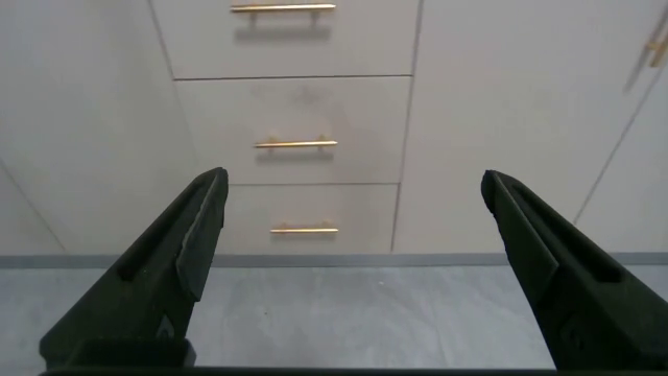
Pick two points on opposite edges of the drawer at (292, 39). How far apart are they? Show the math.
Physical size ≈ 38.4 cm
Edges: (164, 39), (413, 39)
Size in the image = 413 - 164 = 249 px
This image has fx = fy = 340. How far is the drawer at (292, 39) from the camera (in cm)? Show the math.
Depth = focal length · physical size / size in the image = 340 · 38.4 / 249 = 52.4 cm
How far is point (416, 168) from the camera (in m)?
0.67
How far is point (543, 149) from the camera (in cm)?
63.5
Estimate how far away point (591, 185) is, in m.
0.69
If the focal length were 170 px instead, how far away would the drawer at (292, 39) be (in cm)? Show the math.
Depth = focal length · physical size / size in the image = 170 · 38.4 / 249 = 26.2 cm
